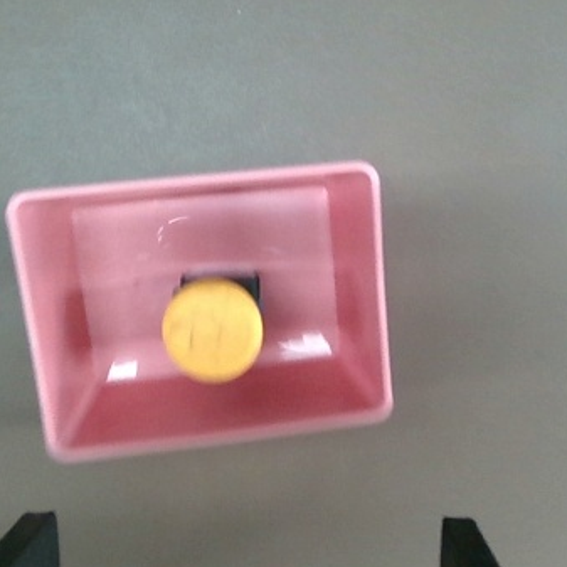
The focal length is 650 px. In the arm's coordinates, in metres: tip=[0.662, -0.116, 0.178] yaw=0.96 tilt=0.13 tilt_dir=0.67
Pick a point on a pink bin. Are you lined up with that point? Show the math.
Pink bin: at (105, 253)
Where the gripper would land: (230, 362)
Error right in the picture ~ -0.058 m
Error up in the picture ~ 0.058 m
Picture right, in the arm's axes = (cos(yaw), sin(yaw)) = (cos(0.96), sin(0.96)) = (0.574, 0.819)
Picture up, in the arm's axes = (-sin(yaw), cos(yaw)) = (-0.819, 0.574)
Move = error right * picture right + error up * picture up = -0.058 * (0.574, 0.819) + 0.058 * (-0.819, 0.574) = (-0.081, -0.014) m
Target = tip + move = (0.662, -0.116) + (-0.081, -0.014) = (0.581, -0.130) m
Distance to move = sqrt((-0.081)**2 + (-0.014)**2) = 0.082 m
Lined up (within 0.02 m)? 0.082 >= 0.02, so no
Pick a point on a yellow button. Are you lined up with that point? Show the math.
Yellow button: at (214, 328)
Where the gripper would land: (230, 362)
Error right in the picture ~ -0.007 m
Error up in the picture ~ 0.035 m
Picture right, in the arm's axes = (cos(yaw), sin(yaw)) = (cos(0.96), sin(0.96)) = (0.574, 0.819)
Picture up, in the arm's axes = (-sin(yaw), cos(yaw)) = (-0.819, 0.574)
Move = error right * picture right + error up * picture up = -0.007 * (0.574, 0.819) + 0.035 * (-0.819, 0.574) = (-0.033, 0.014) m
Target = tip + move = (0.662, -0.116) + (-0.033, 0.014) = (0.629, -0.102) m
Distance to move = sqrt((-0.033)**2 + 0.014**2) = 0.036 m
Lined up (within 0.02 m)? 0.036 >= 0.02, so no
